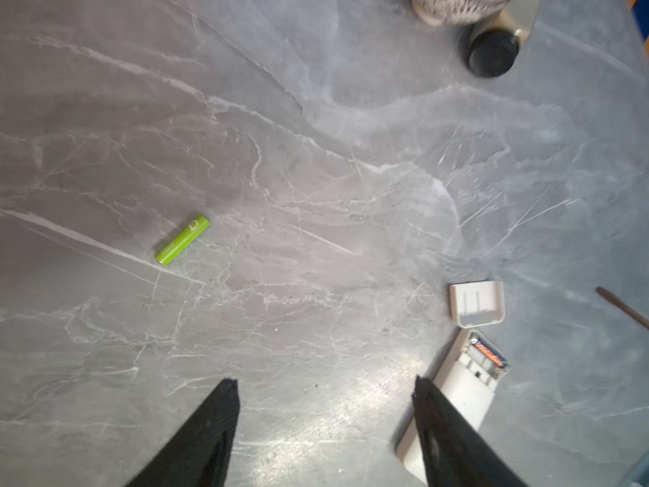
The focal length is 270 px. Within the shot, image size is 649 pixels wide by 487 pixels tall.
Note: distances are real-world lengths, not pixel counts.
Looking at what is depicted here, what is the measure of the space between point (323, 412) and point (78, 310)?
0.194m

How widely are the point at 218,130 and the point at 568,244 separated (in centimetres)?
38.6

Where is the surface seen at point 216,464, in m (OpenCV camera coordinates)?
(-0.031, 0.060, 0.080)

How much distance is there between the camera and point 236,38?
227mm

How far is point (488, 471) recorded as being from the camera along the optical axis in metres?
0.061

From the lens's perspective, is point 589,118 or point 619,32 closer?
point 589,118

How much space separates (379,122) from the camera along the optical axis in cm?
25.7

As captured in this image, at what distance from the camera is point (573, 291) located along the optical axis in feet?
1.010

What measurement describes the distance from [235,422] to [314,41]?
0.275 m

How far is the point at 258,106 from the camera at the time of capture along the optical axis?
9.00 inches

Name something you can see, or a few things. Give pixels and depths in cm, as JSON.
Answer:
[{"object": "light green battery", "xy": [182, 240], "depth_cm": 20.2}]

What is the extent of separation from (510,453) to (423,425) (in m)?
0.272

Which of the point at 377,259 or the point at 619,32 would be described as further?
the point at 619,32

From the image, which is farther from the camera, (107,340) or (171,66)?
(171,66)

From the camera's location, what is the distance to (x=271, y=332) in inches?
8.71

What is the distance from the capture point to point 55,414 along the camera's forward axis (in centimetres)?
18.3

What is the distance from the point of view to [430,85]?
0.275 meters

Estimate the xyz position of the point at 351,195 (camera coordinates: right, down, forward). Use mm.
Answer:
(24, -41, 245)
